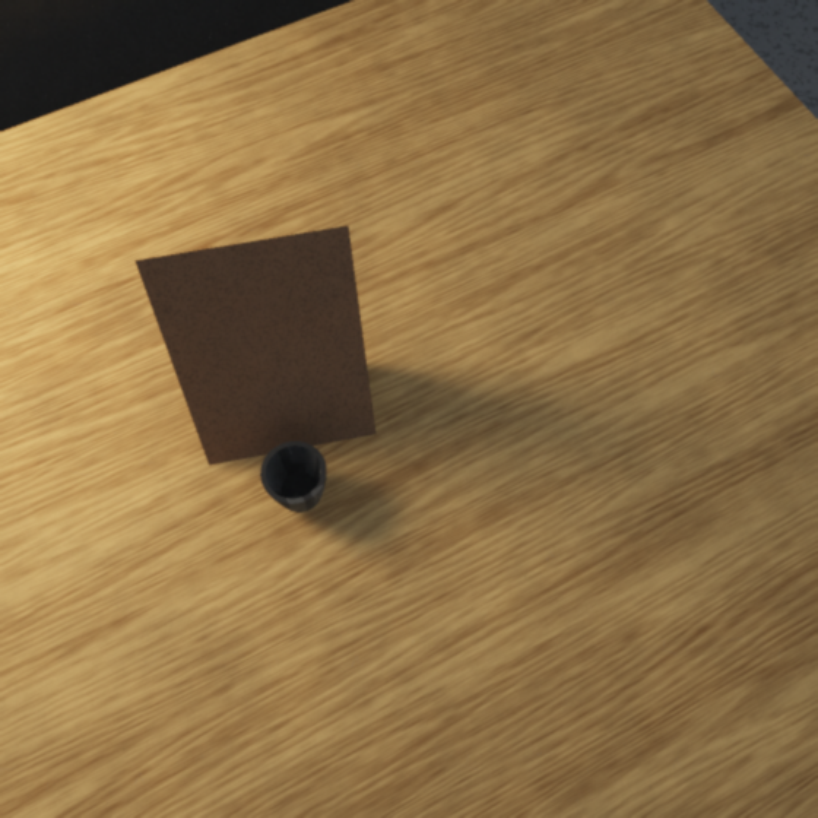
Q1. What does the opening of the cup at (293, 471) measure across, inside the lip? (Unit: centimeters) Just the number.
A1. 3.8

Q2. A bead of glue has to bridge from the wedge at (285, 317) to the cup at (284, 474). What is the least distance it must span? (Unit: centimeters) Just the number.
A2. 1.7

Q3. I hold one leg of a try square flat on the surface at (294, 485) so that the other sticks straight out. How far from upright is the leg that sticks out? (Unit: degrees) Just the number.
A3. 0

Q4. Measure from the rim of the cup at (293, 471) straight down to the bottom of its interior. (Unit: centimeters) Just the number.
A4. 3.8

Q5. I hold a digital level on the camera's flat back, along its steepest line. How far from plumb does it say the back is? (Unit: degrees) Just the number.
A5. 66

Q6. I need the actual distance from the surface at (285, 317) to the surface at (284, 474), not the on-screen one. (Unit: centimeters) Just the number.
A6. 12.8

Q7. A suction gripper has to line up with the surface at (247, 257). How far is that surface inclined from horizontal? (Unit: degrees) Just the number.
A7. 71

